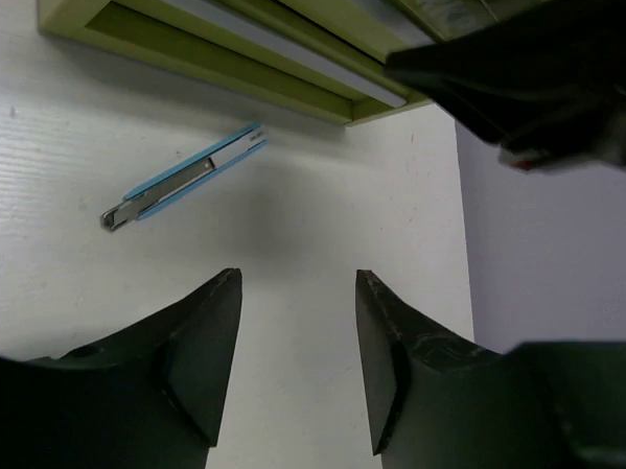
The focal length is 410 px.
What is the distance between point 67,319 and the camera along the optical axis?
0.209m

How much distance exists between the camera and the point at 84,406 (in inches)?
1.68

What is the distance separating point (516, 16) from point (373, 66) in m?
0.140

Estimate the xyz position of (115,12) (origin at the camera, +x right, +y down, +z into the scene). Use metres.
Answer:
(-0.107, -0.121, 0.219)

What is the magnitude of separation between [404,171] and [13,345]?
432 mm

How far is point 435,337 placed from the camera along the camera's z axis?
0.263ft

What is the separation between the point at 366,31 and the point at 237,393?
0.239 m

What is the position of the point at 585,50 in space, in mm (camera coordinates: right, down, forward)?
(97, -65, 144)

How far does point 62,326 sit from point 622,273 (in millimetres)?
671

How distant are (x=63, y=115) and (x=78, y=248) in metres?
0.071

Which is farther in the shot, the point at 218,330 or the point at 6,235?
the point at 6,235

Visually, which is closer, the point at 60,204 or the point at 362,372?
the point at 362,372

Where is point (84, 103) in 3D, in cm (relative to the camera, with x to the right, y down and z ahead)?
(-12.6, -7.2, 22.2)

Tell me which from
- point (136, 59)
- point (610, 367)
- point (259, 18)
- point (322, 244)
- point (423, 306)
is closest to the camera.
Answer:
point (610, 367)

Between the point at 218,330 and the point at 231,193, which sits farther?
the point at 231,193

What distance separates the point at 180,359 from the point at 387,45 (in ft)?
0.896

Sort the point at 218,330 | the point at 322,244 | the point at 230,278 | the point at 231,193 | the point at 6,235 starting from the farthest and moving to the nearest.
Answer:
the point at 322,244 → the point at 231,193 → the point at 6,235 → the point at 230,278 → the point at 218,330

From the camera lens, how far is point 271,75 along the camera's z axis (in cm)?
31.2

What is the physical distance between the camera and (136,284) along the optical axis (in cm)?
23.8

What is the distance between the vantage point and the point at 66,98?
21.5 cm

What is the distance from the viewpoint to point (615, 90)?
0.141m

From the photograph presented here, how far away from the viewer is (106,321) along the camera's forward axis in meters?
0.223

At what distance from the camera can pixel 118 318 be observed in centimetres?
22.8
